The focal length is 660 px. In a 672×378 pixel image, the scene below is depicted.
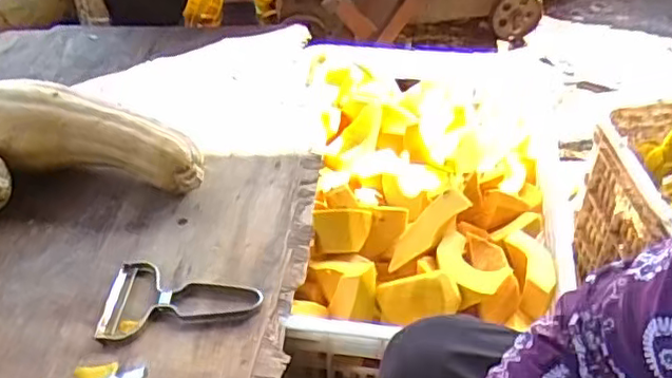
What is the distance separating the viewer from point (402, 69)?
42.41 inches

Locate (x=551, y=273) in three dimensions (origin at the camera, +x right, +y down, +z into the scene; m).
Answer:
(0.215, 0.085, 0.666)

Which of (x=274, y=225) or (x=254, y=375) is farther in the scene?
(x=274, y=225)

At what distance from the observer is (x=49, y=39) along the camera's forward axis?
1.09 meters

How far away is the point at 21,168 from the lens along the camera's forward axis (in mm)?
763

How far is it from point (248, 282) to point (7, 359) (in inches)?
9.00

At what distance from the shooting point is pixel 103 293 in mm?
645

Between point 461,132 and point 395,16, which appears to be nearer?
point 461,132

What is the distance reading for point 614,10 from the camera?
1670 mm

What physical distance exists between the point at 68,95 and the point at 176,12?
0.52 meters

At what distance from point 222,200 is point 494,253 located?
1.006 ft

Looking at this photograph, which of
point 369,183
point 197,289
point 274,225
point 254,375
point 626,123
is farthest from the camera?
point 626,123

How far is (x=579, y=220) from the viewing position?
0.99 metres

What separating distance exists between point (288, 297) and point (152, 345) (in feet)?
0.44

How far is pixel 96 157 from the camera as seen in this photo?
0.75 meters

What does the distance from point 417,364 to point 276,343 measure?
168 mm

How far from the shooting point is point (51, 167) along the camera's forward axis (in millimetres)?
763

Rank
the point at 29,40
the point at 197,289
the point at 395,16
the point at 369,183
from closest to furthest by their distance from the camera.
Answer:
the point at 197,289
the point at 369,183
the point at 29,40
the point at 395,16

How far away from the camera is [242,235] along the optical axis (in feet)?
2.31

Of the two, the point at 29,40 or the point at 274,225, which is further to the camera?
the point at 29,40

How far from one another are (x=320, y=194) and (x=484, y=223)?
207 mm

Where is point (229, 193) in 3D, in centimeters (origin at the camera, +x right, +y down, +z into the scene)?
(-12.4, 0.5, 75.7)

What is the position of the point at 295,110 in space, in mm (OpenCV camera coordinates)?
(-55, -108, 895)
